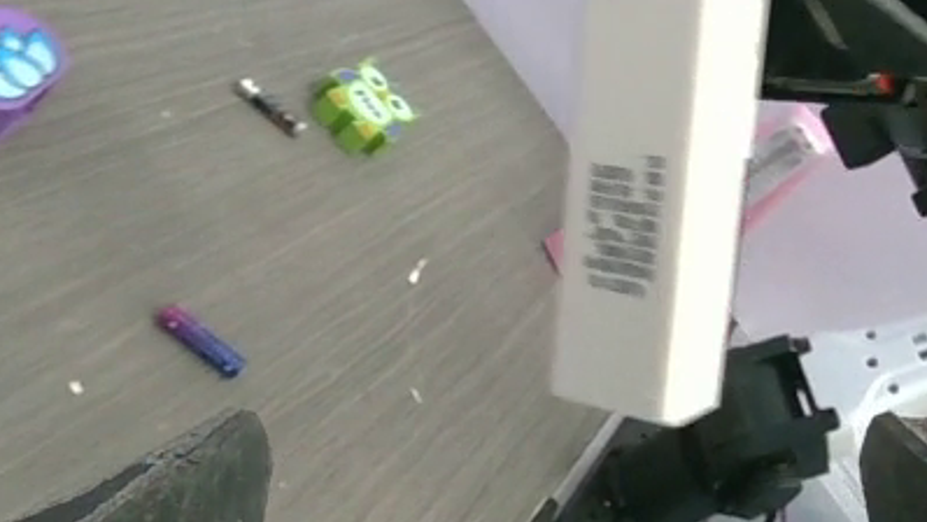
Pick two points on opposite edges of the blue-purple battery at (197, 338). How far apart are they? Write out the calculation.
Actual span: about 4.4 cm
Endpoints: (162, 310), (241, 372)
Span in the image = sqrt((241 - 162)^2 + (372 - 310)^2) = 100 px
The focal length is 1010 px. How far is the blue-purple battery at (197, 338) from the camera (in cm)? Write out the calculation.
Depth = focal length * actual span / span in the image = 1010 * 4.4 / 100 = 44.4 cm
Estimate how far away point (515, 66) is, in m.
0.856
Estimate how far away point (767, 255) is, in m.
0.887
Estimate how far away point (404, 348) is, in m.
0.564
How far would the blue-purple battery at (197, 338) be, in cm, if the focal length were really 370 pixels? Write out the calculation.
Depth = focal length * actual span / span in the image = 370 * 4.4 / 100 = 16.3 cm
